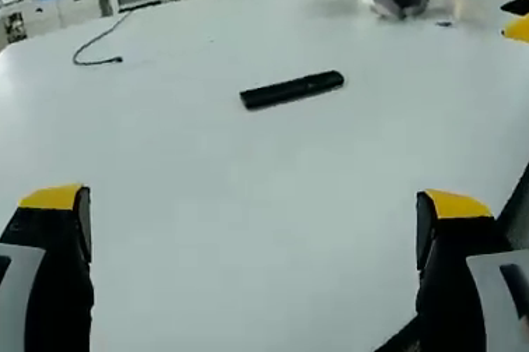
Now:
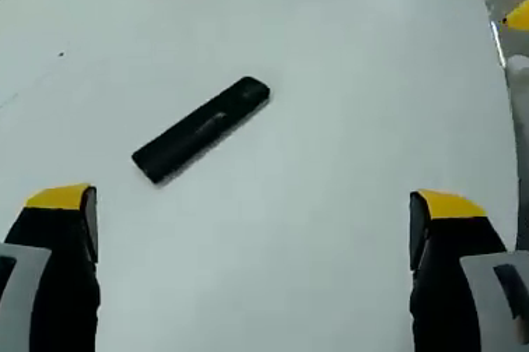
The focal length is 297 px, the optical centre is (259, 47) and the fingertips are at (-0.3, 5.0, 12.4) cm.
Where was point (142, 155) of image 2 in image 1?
[247, 93]
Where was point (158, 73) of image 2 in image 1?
[277, 61]
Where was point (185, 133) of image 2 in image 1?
[281, 89]
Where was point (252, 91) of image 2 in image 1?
[334, 79]
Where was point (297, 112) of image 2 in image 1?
[360, 97]
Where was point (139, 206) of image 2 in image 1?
[231, 121]
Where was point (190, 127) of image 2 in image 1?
[286, 86]
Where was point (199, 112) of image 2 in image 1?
[296, 81]
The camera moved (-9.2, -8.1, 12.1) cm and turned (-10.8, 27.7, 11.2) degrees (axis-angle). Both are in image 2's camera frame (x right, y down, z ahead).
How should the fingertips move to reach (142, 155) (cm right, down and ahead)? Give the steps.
Match in image 1: (247, 93)
Lens distortion: too large to triangulate
Estimated depth ≈ 22.7 cm
Right of the camera ≈ -10.0 cm
Down from the camera ≈ 9.2 cm
Offset = (right, down, depth) − fingertips = (-10.0, 9.2, 22.7) − (-0.3, 5.0, 12.4) = (-9.7, 4.2, 10.3) cm
Between the fingers? no
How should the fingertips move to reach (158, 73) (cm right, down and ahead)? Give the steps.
Match in image 1: (277, 61)
Lens distortion: small
Corrected for the turn = (277, 61) rotated by (10.8, -27.7, -11.2) degrees = (122, 14)
Disparity in y = 14 − 73 = -59 px
Pixels from centre = 14 − 47 = -33 px
Depth = (focal length × move down − pixels from centre × move ahead) ÷ disparity = (297 × (-8.1) − (-33) × 12.1) ÷ (-59) = (-2405.7 − (-399.3)) ÷ (-59) = -2006.4 ÷ (-59) = 34.0 cm
Right of the camera ≈ -12.0 cm
Down from the camera ≈ 3.1 cm
Offset = (right, down, depth) − fingertips = (-12.0, 3.1, 34.0) − (-0.3, 5.0, 12.4) = (-11.7, -1.9, 21.6) cm
Between the fingers? no
